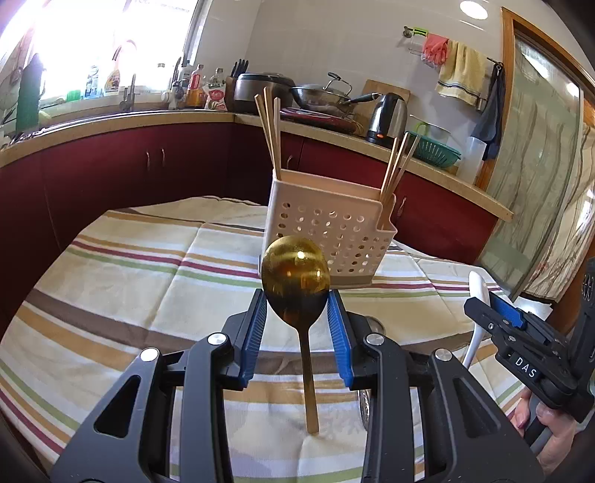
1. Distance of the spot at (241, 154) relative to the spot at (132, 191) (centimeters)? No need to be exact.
Somewhere around 49 cm.
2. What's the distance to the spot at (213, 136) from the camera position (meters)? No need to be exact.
About 0.82 m.
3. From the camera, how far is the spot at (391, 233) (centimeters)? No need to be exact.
30 cm, roughly.
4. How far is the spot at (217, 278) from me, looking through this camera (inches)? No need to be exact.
It's about 12 in away.
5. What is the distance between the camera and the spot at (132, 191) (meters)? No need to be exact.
Depth: 0.60 m.
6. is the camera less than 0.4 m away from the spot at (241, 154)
no
